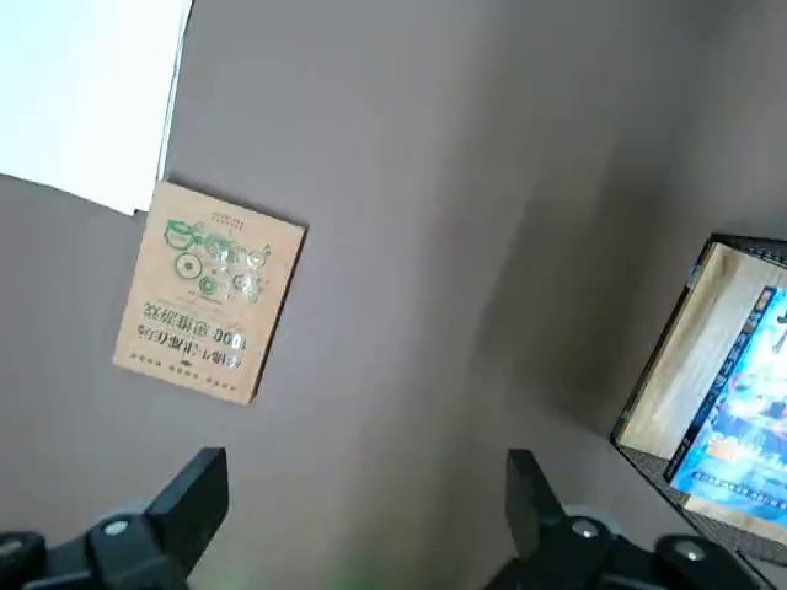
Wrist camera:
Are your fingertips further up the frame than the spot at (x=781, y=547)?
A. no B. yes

B

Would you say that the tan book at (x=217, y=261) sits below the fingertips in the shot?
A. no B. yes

A

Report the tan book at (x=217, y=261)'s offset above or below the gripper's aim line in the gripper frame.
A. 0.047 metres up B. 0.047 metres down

A

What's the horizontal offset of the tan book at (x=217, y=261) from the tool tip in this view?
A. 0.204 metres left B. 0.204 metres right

A

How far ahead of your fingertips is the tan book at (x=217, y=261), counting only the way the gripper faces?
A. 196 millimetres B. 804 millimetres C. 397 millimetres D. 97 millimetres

C

